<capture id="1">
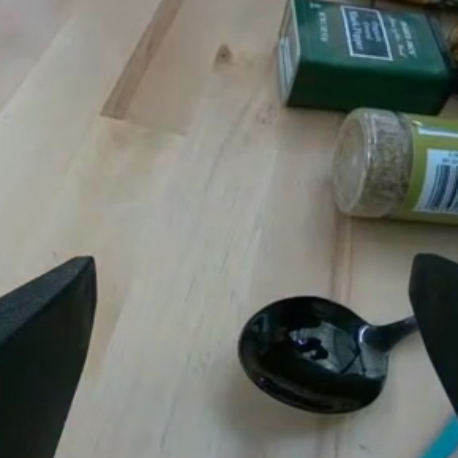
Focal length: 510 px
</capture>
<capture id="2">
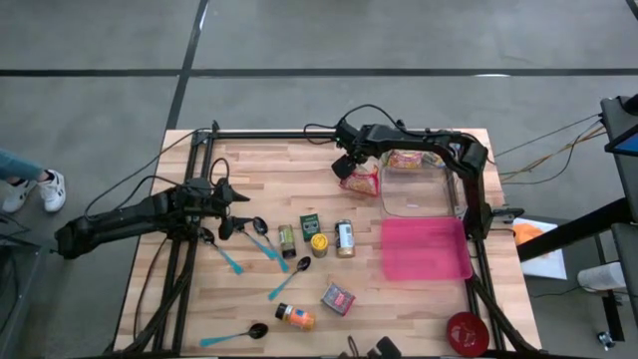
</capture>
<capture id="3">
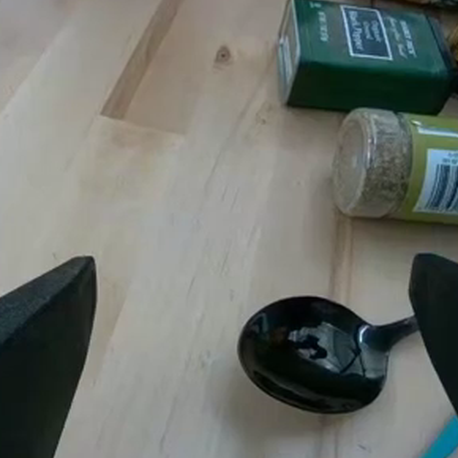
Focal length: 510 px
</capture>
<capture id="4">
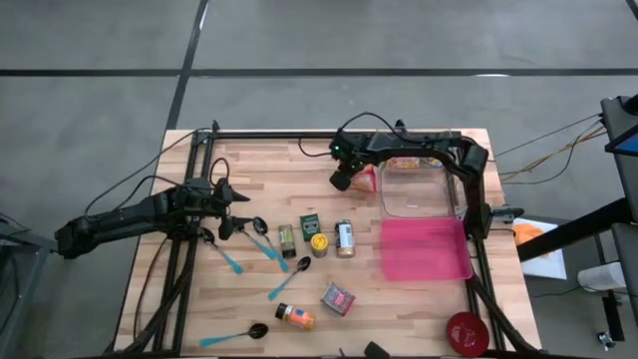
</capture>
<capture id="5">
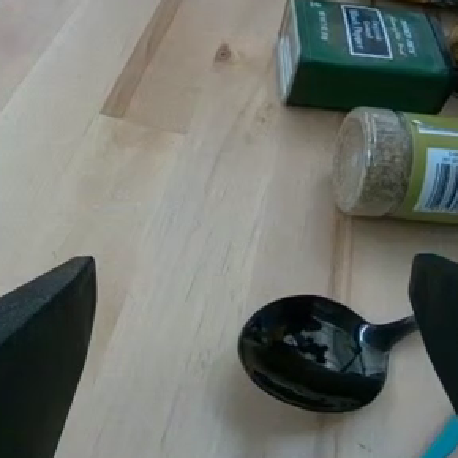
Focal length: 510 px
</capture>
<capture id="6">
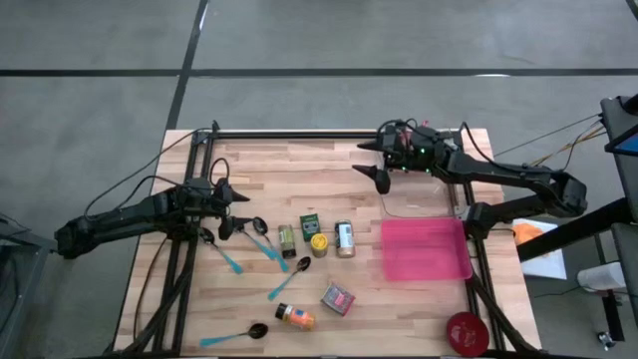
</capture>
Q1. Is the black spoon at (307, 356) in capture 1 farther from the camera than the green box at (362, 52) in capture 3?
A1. no

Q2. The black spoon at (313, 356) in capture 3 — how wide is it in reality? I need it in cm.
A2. ~3.8 centimeters

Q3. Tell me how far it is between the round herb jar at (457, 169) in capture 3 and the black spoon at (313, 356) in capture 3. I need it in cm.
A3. ~9.3 centimeters

